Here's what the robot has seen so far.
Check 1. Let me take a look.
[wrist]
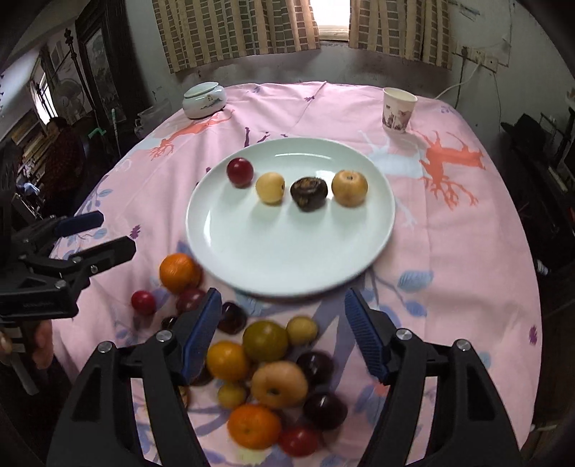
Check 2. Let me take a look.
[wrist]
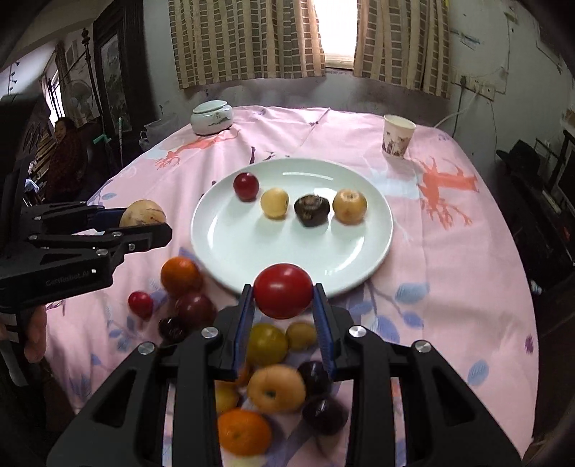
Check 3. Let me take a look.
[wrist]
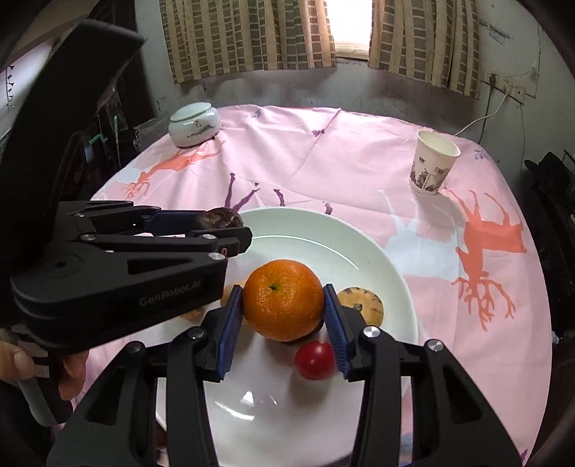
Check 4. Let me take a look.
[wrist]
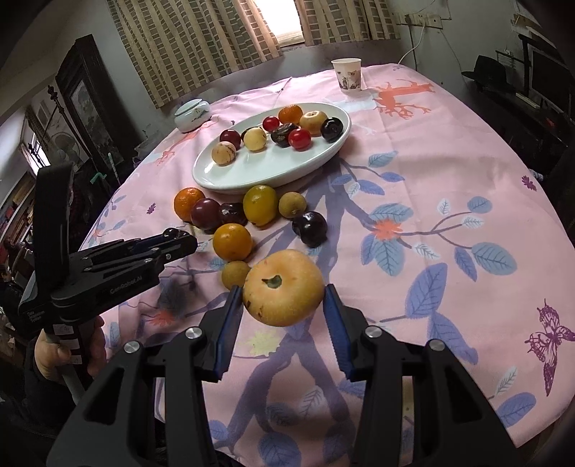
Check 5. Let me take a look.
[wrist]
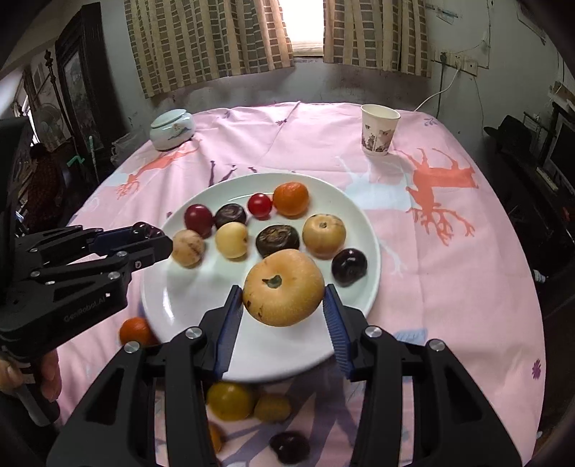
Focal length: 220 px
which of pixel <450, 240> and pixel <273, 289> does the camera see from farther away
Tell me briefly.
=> Pixel <450, 240> is farther.
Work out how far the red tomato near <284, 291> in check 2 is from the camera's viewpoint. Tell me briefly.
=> 111 mm from the camera.
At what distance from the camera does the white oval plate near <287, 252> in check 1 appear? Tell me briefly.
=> It's 241 mm away.
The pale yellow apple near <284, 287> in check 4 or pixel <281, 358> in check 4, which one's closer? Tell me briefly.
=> I'd say the pale yellow apple near <284, 287> in check 4.
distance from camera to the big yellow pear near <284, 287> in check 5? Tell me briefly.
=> Close to 111 mm.
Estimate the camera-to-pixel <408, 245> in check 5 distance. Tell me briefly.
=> The depth is 228 mm.
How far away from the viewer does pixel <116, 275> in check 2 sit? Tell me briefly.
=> I'd estimate 248 mm.
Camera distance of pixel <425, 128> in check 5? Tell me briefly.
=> That's 418 mm.
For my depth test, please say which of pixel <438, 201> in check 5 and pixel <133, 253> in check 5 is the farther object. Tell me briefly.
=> Farther: pixel <438, 201> in check 5
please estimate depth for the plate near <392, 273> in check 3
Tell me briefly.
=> That's 180 mm.
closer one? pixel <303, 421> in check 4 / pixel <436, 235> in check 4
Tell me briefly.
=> Pixel <303, 421> in check 4, it seems.
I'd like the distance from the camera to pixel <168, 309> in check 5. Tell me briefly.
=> Somewhere near 200 mm.
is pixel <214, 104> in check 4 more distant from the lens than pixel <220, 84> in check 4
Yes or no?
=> no
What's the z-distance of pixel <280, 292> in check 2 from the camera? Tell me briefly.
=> Roughly 111 mm from the viewpoint.
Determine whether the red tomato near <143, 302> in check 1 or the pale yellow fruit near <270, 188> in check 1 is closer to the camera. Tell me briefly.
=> That would be the red tomato.
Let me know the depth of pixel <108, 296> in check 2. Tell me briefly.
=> It's roughly 222 mm from the lens.
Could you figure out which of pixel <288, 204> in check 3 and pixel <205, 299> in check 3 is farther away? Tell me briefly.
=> It's pixel <288, 204> in check 3.
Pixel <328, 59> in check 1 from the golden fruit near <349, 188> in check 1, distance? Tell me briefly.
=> It comes to 1002 mm.
